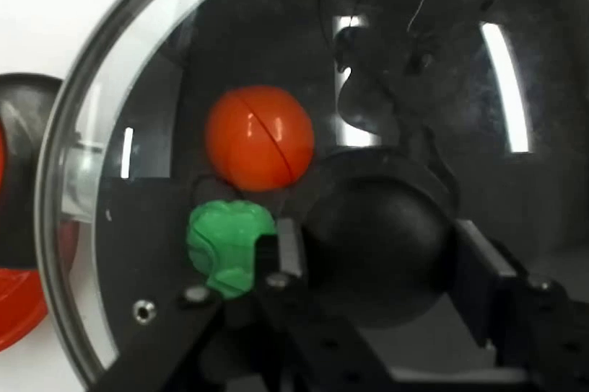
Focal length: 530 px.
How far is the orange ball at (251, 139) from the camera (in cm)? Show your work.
Actual size ~ 4.4 cm
Edges: (205, 139), (313, 139)
Size in pixels = 313 - 205 = 108 px
Distance = focal length * actual size / size in pixels = 530 * 4.4 / 108 = 21.6 cm
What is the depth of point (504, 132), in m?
0.204
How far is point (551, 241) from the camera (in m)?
0.205
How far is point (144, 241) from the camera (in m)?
0.217
